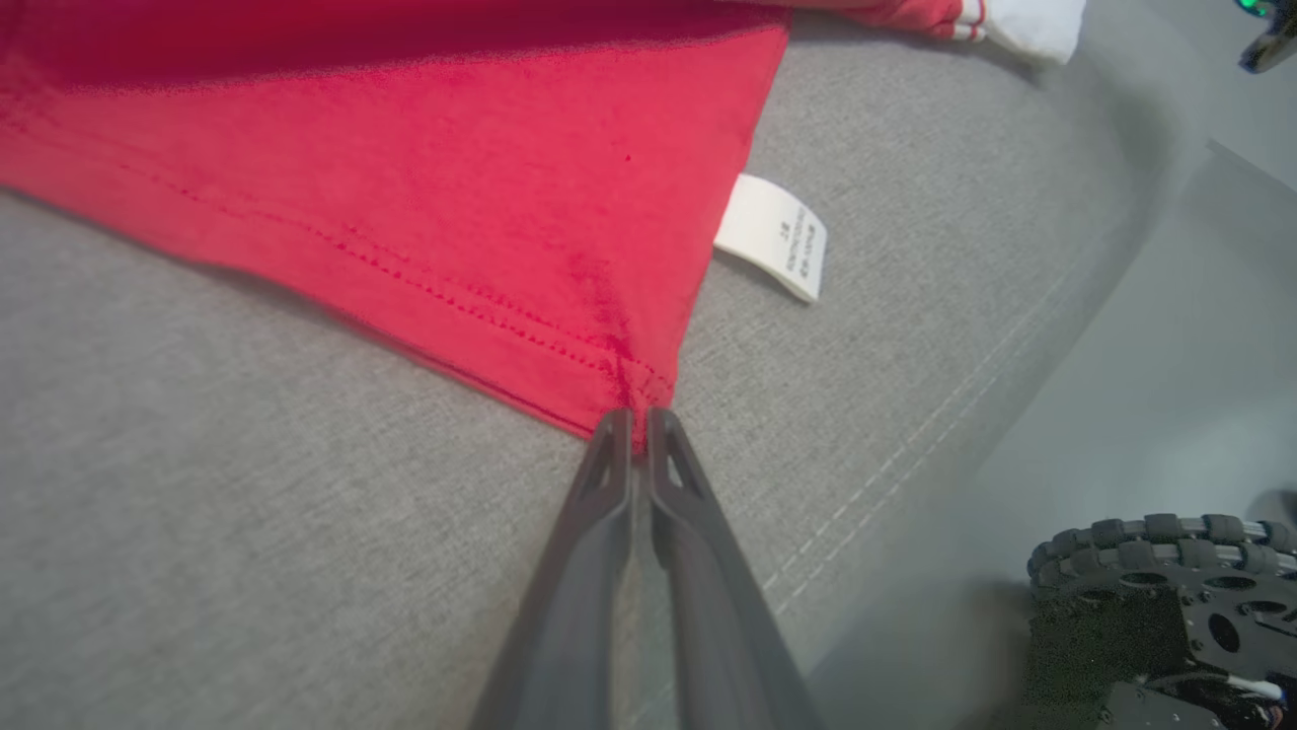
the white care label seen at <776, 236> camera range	12.7 centimeters.
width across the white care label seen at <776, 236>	2.9 centimeters.
